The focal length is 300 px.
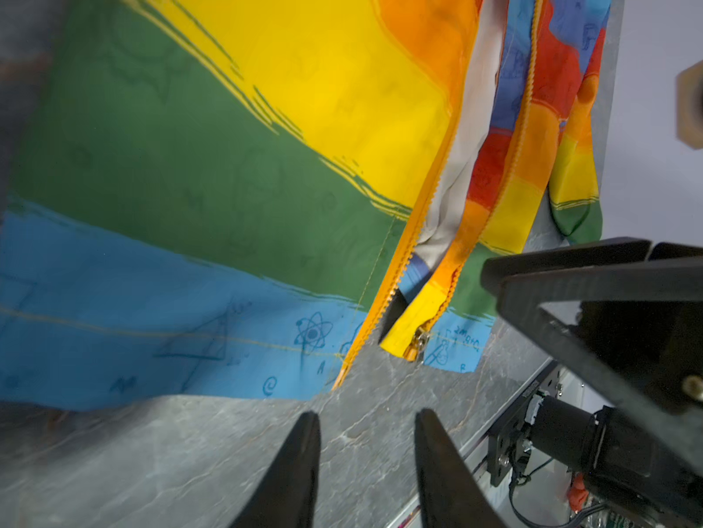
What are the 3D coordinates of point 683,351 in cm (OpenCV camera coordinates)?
(11.4, 2.8, 9.8)

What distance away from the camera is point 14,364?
0.243ft

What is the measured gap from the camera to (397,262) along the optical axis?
0.518ft

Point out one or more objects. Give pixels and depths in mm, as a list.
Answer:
- slider (419,338): 192 mm

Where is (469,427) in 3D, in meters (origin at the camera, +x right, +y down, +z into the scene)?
(0.113, 0.145, 0.279)

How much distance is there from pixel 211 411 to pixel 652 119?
2.169ft

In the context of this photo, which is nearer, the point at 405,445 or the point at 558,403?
the point at 405,445

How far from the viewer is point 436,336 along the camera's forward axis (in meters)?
0.21

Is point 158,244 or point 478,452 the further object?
point 478,452

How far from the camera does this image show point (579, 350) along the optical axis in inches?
4.25

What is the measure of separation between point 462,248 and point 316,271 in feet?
0.32

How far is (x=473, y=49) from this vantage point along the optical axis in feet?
0.55

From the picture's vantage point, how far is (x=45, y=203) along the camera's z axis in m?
0.07

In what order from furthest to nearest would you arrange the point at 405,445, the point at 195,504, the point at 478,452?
the point at 478,452
the point at 405,445
the point at 195,504

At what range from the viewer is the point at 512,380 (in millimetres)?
332

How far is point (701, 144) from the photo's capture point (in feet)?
0.39

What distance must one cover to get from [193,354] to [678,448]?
165mm

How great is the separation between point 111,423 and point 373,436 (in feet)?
0.46
